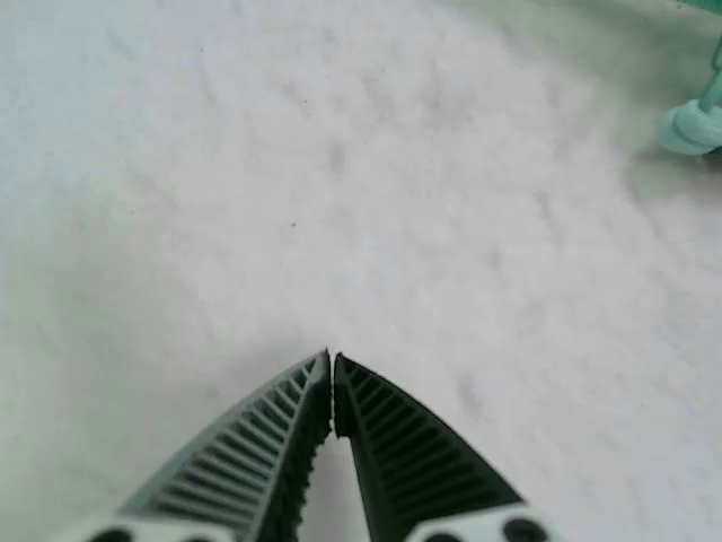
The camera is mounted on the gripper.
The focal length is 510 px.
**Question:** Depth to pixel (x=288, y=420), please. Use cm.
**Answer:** 10 centimeters

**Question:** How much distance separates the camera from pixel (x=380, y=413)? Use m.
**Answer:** 0.10 meters

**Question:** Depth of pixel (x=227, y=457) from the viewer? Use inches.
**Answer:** 4 inches

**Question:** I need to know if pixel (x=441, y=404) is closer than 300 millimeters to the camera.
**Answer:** Yes

